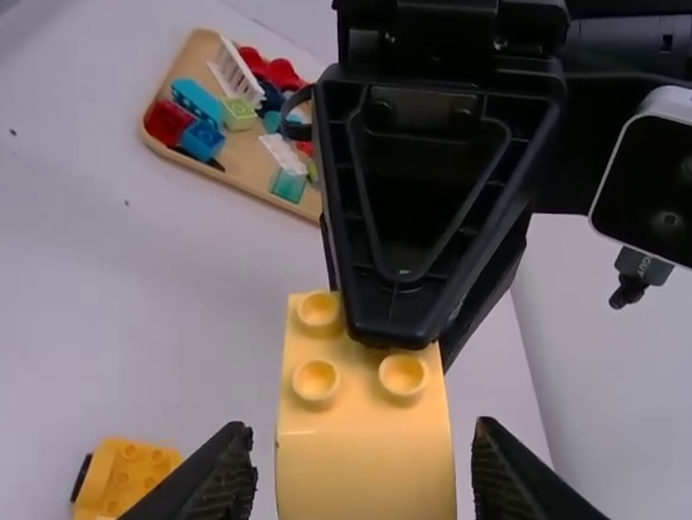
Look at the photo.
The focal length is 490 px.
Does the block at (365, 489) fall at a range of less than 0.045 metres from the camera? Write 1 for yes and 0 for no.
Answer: 0
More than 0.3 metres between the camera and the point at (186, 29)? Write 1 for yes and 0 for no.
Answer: 1
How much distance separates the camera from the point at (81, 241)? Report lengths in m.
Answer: ~0.390 metres.
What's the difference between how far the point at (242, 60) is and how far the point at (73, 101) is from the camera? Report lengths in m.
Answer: ~0.130 metres.
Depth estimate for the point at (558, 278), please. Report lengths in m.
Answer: ~0.642 metres.
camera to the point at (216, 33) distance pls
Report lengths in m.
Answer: ~0.645 metres.
